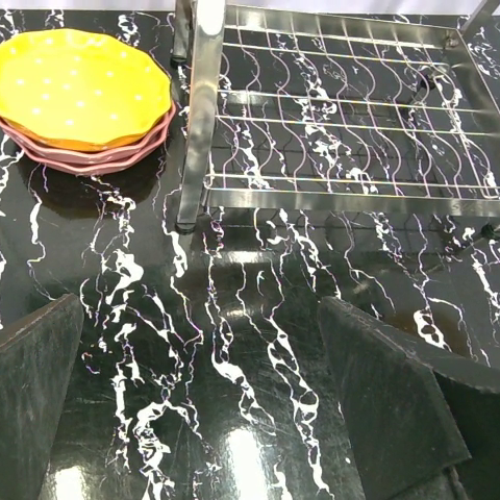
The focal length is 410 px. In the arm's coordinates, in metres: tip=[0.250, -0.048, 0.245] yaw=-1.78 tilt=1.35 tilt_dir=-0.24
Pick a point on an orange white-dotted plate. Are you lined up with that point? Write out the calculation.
Orange white-dotted plate: at (80, 91)
Where the gripper would land if lowered vertically: (171, 400)
Offset right in the image ≈ -0.117 m
Offset up in the image ≈ 0.312 m
Image right, in the arm's axes = (cos(yaw), sin(yaw)) = (cos(-1.78), sin(-1.78)) = (-0.208, -0.978)
Image up, in the arm's axes = (-sin(yaw), cos(yaw)) = (0.978, -0.208)
Move = offset right * image right + offset up * image up = -0.117 * (-0.208, -0.978) + 0.312 * (0.978, -0.208) = (0.329, 0.050) m
New position = tip + move = (0.250, -0.048) + (0.329, 0.050) = (0.579, 0.002) m
Distance to move = sqrt(0.329^2 + 0.050^2) = 0.333 m
Lined up (within 0.02 m)? 0.333 >= 0.02, so no
